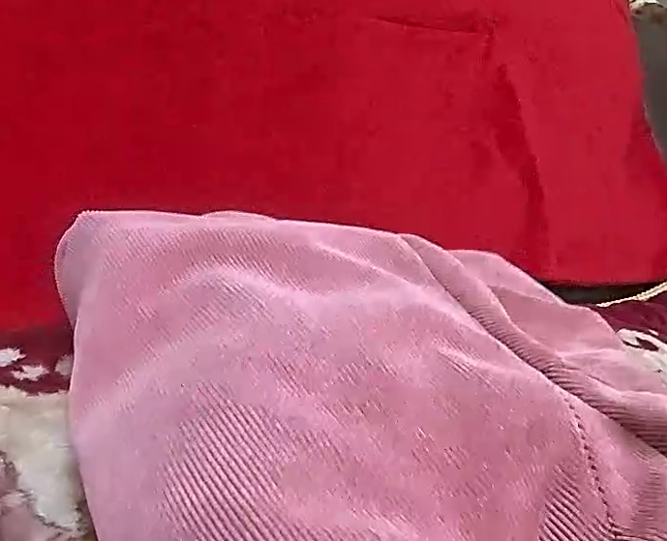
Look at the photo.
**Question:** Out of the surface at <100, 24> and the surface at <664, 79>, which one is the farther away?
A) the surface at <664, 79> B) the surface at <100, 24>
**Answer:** A) the surface at <664, 79>

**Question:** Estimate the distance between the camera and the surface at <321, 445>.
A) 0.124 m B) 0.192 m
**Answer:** A) 0.124 m

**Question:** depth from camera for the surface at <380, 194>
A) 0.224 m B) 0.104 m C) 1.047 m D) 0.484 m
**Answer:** D) 0.484 m

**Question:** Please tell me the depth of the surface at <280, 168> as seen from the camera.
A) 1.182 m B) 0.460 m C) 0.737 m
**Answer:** B) 0.460 m

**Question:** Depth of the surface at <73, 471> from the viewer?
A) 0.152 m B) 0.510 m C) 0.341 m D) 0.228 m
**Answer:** D) 0.228 m

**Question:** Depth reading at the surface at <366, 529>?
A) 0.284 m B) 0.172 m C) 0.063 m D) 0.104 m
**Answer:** D) 0.104 m

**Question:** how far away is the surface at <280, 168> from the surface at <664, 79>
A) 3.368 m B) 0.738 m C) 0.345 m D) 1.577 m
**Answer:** B) 0.738 m

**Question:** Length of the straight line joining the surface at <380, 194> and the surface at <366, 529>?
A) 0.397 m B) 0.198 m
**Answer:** A) 0.397 m

